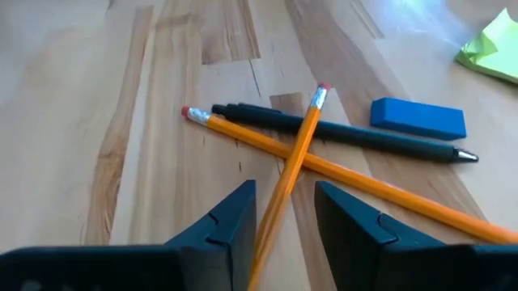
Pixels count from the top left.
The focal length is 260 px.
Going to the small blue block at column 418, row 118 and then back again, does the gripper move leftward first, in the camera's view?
no
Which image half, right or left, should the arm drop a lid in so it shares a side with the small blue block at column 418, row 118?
right
